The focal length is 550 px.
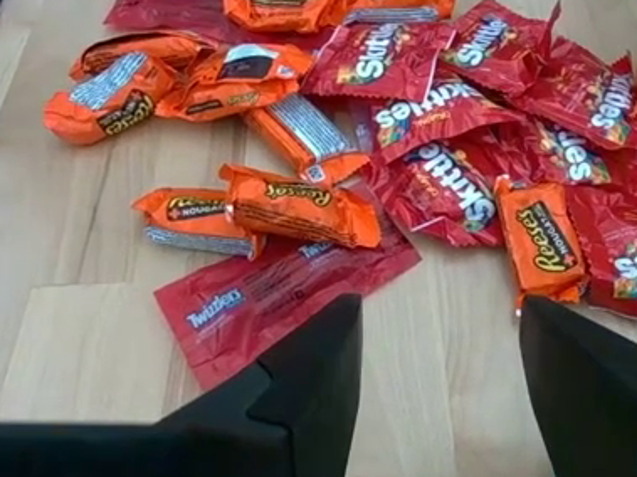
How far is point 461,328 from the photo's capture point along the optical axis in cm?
23.7

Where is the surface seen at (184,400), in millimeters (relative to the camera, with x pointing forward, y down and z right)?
(237, 67, -54)

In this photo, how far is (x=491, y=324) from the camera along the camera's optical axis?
0.236 meters

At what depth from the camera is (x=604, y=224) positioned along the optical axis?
9.22 inches

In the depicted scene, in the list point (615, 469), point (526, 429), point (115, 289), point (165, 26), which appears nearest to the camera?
point (615, 469)

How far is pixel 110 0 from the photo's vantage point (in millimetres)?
362

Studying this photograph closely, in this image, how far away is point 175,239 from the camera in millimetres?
264

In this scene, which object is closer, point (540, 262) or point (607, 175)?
point (540, 262)

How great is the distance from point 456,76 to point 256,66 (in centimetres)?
10.4

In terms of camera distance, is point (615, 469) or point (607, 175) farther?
point (607, 175)

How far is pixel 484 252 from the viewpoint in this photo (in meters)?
0.252

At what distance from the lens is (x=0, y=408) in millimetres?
247

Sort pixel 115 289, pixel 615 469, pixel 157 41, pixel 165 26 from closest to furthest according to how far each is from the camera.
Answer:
pixel 615 469, pixel 115 289, pixel 157 41, pixel 165 26

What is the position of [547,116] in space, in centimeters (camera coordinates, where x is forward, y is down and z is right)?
(25.8, -6.1, 11.4)

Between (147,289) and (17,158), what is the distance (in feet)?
0.371

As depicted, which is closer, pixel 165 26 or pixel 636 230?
pixel 636 230

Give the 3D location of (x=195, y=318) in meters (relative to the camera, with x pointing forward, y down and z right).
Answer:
(0.246, 0.034, -0.052)

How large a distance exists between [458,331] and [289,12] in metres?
0.206

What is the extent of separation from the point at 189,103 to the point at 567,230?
199mm

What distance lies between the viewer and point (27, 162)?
0.308 m

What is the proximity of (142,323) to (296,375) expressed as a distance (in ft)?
0.658

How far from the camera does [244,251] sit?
25.7 centimetres
